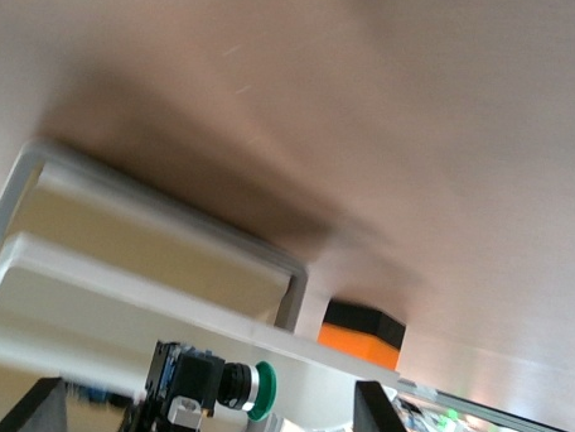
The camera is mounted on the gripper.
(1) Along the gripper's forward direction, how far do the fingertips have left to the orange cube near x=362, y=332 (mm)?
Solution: About 393 mm
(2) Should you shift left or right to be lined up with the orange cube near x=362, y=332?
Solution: Right
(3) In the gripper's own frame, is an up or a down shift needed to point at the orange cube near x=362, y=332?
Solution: Down
